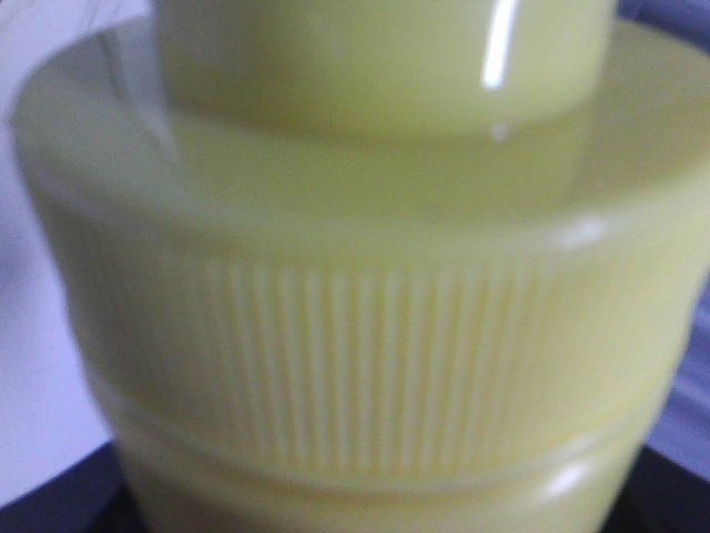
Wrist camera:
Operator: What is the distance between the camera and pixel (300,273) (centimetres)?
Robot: It's 8.4 cm away.
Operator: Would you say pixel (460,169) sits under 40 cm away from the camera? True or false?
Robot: True.
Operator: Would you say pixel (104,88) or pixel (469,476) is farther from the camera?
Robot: The more distant is pixel (104,88).
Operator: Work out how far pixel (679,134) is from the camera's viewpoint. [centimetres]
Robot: About 21.2 cm.
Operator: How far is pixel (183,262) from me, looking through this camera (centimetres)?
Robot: I'd estimate 8.7 cm.
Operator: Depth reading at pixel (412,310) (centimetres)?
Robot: Pixel (412,310) sits about 8.3 cm away.
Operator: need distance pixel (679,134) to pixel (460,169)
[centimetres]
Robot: About 8.9 cm apart.
